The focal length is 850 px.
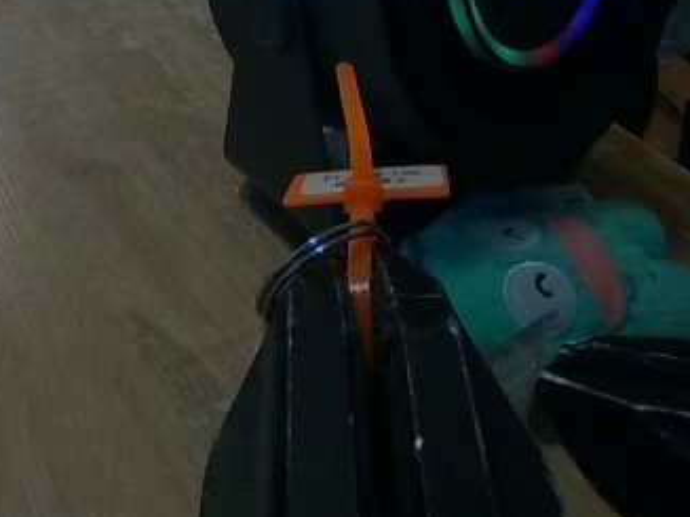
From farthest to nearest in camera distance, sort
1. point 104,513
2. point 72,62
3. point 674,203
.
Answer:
point 72,62, point 674,203, point 104,513

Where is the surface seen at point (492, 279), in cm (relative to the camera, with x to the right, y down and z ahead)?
(4.5, 0.6, 26.5)

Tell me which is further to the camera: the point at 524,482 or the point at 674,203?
the point at 674,203

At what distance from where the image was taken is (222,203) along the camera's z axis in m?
0.345

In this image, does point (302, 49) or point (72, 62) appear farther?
point (72, 62)

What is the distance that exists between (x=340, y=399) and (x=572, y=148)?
0.756 ft

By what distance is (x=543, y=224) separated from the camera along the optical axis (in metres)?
0.282

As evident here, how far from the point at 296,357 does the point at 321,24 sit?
181 mm

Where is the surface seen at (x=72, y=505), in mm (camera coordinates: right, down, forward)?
(-78, 70, 246)

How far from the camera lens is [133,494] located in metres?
0.250

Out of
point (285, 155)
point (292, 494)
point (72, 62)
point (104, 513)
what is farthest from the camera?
point (72, 62)

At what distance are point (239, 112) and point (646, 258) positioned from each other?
14.8 cm

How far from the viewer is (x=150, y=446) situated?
10.31 inches

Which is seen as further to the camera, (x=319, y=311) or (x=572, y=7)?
(x=572, y=7)

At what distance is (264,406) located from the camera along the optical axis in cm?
7.7

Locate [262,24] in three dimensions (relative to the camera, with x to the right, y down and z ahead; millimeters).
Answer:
(-26, -73, 259)

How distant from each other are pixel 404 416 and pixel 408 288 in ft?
0.067

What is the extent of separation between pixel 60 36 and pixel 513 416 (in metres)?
0.422

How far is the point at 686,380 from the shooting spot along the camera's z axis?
0.110 meters

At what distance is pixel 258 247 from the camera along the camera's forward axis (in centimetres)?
32.7

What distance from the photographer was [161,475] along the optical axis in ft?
0.836

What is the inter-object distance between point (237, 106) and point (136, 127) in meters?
0.097

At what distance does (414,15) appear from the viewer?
0.230 metres
